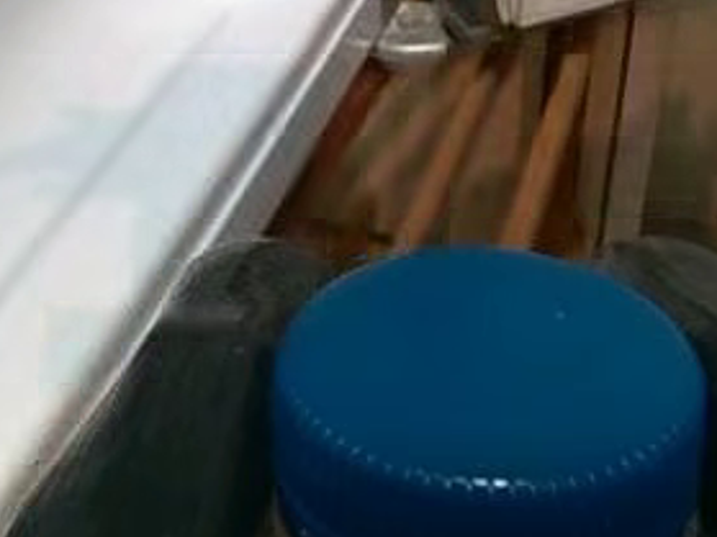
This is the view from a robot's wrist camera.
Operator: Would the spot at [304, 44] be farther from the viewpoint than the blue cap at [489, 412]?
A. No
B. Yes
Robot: B. Yes
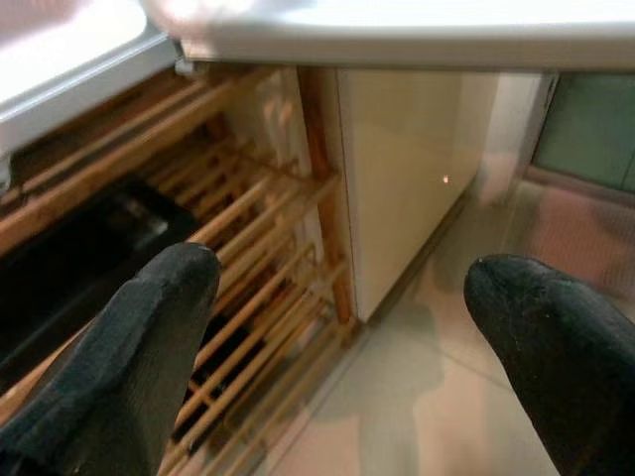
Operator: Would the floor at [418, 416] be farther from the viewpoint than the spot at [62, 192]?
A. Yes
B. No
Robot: A. Yes
